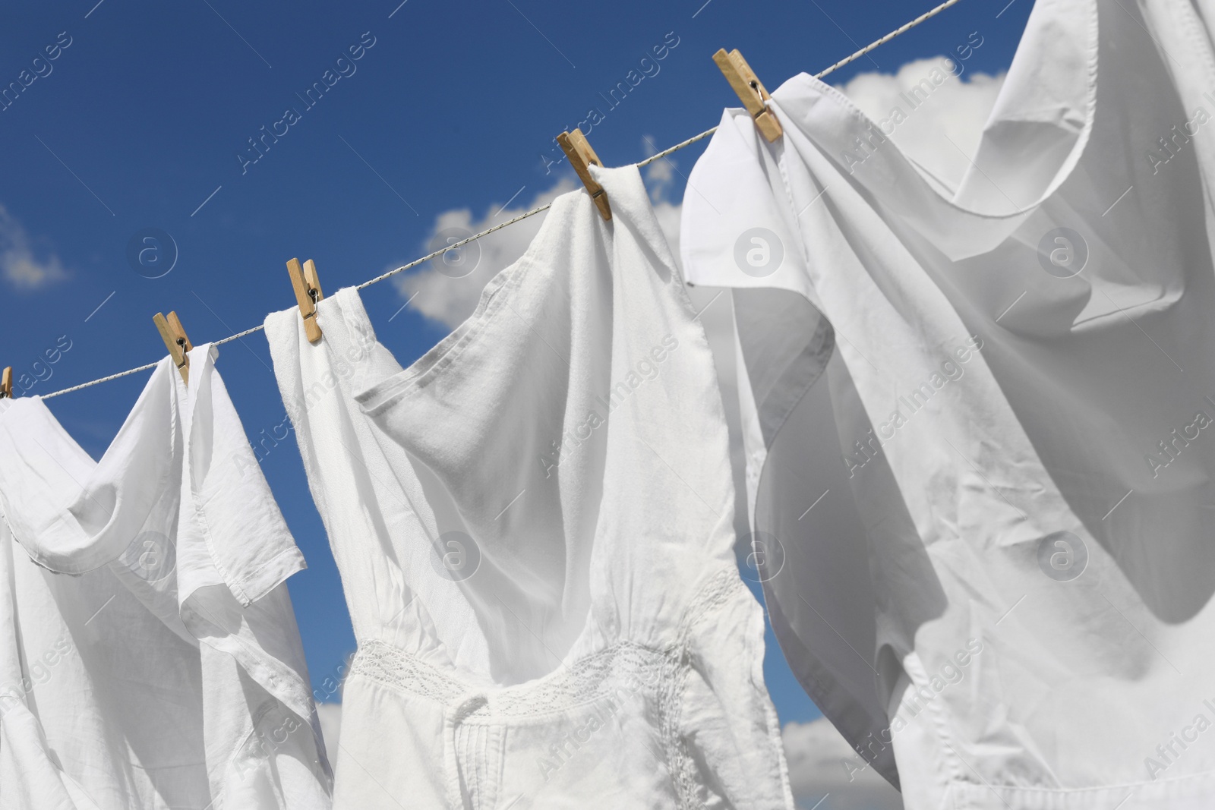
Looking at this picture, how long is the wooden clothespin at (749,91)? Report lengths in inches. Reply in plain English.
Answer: The estimated length of the wooden clothespin at (749,91) is 3 in.
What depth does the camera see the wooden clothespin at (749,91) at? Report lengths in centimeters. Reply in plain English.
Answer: In camera coordinates, the wooden clothespin at (749,91) has a depth of 86 cm.
